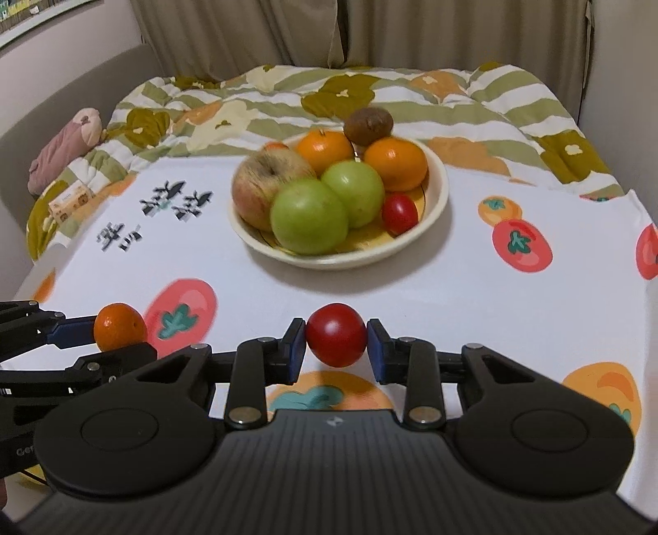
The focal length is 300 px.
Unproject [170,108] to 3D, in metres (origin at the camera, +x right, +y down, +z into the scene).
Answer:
(-0.681, -0.606, 1.048)

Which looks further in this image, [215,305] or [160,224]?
[160,224]

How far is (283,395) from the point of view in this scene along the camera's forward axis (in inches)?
7.08

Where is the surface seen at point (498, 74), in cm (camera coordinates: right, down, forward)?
(55.1, -59.5, 78.3)

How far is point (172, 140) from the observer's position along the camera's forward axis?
89.0cm

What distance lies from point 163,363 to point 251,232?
17.5cm

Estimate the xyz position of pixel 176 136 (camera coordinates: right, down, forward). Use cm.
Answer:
(-54.3, -40.4, 91.0)

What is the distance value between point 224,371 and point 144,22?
1.93 m

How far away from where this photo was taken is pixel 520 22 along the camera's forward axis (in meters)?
0.77

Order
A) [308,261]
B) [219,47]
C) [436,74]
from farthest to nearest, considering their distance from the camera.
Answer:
[219,47] → [436,74] → [308,261]

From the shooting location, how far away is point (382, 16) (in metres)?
0.95

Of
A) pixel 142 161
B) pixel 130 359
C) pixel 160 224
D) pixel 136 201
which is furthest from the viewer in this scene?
pixel 142 161

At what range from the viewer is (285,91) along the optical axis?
3.391ft

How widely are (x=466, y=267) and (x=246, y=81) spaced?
1.37 meters

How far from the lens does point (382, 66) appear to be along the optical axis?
1.12 meters

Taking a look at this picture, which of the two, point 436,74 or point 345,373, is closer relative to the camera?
point 345,373

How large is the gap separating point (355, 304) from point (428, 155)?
16.0cm

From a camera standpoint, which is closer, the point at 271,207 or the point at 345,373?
the point at 345,373

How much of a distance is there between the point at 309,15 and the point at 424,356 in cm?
124.4

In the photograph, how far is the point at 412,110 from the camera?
0.71m

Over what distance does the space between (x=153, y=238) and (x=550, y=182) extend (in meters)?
0.71

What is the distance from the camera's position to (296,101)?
0.91 meters

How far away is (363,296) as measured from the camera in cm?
22.2
